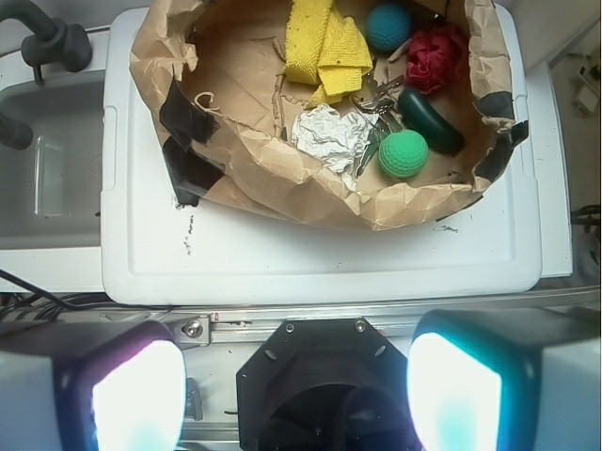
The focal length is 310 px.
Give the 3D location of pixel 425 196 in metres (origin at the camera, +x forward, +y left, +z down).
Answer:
(0.193, -0.088, -0.021)

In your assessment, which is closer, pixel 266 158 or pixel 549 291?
pixel 266 158

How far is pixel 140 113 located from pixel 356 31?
0.219 meters

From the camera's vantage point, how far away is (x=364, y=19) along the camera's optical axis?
0.279m

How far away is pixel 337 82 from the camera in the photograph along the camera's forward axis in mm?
266

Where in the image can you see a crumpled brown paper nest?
(282, 178)

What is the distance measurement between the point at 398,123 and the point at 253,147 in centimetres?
15.8

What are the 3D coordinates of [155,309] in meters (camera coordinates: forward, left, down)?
(0.302, 0.128, 0.078)

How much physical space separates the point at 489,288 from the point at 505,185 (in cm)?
10.4

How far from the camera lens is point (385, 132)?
0.912 ft

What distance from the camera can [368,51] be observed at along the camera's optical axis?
26.8cm

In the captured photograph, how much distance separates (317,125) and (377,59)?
8.9 centimetres

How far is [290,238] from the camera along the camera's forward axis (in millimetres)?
296

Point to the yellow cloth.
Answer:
(325,46)

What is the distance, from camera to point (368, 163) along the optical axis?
10.94 inches

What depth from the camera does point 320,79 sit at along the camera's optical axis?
0.891 ft

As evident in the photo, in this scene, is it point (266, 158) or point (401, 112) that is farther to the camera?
point (401, 112)

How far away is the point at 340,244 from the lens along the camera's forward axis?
295 mm
